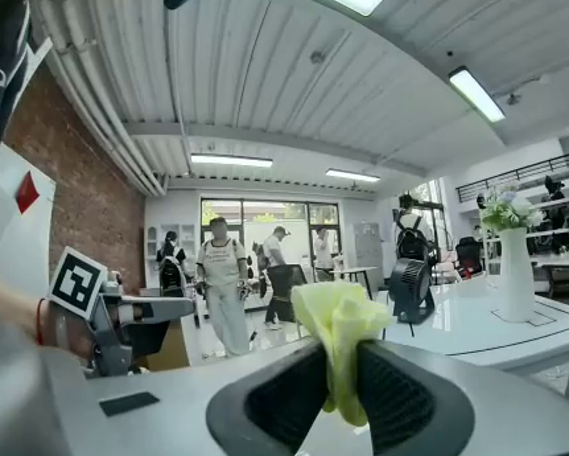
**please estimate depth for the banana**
can't see any banana

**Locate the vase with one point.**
<514, 276>

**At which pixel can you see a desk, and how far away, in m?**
<518, 321>, 0.23 metres

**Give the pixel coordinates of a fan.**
<412, 282>

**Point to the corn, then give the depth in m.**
not in this picture

